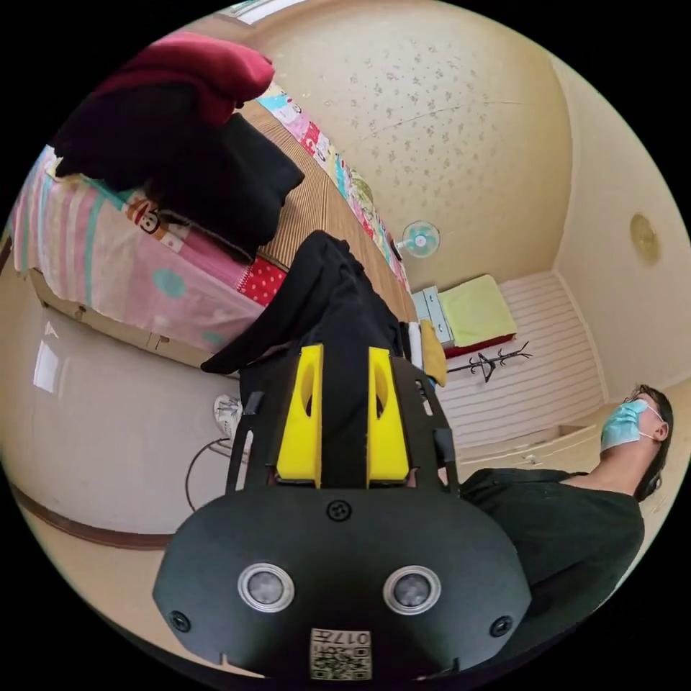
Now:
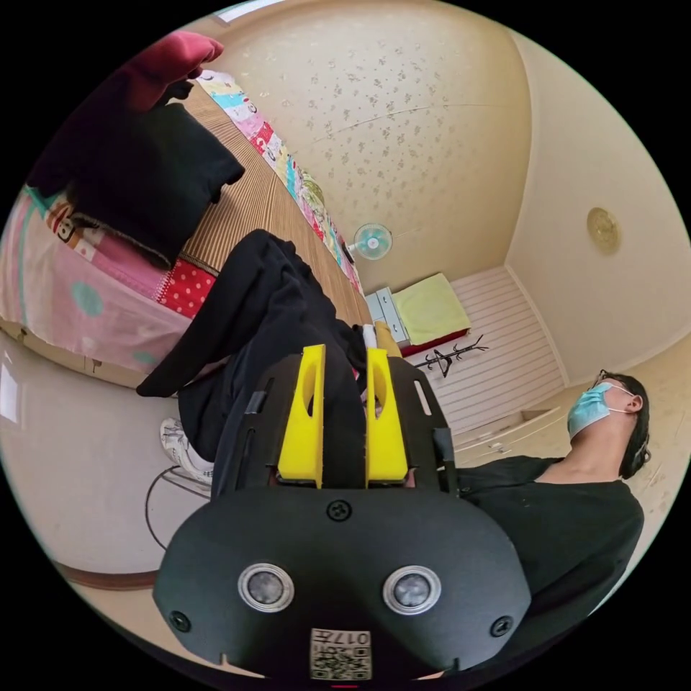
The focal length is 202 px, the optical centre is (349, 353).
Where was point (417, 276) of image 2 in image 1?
[464, 276]
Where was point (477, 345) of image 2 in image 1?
[522, 351]
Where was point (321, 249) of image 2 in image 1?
[371, 247]
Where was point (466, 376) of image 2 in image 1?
[508, 383]
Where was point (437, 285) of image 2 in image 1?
[484, 286]
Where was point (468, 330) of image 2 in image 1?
[513, 335]
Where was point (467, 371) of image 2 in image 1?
[509, 377]
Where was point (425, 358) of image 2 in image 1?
[469, 361]
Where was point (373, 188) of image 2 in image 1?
[421, 186]
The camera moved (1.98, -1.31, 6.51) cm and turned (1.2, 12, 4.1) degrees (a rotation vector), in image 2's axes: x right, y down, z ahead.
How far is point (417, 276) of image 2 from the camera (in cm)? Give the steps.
Same point in image 1: (464, 276)
Lens distortion: too large to triangulate
Estimated depth ≈ 348.3 cm
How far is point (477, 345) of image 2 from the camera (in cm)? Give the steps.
Same point in image 1: (522, 351)
Lens distortion: too large to triangulate
Estimated depth ≈ 321.0 cm
